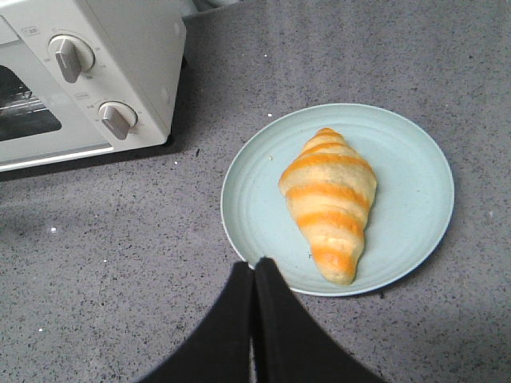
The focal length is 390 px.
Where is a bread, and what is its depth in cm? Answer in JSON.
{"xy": [327, 187], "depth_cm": 31.9}
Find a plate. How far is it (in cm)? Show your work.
Position in the image: (413, 201)
Opposite edges: (221, 199), (453, 199)
Size in pixels = 453 − 221 = 232 px
Actual size ≈ 19.5 cm
Depth = focal length × actual size / size in pixels = 390 × 19.5 / 232 = 32.8 cm
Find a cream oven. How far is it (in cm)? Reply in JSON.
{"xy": [91, 67], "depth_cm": 33.9}
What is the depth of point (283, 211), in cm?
36.9
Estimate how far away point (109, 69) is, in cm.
34.2
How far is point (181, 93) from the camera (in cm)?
51.6
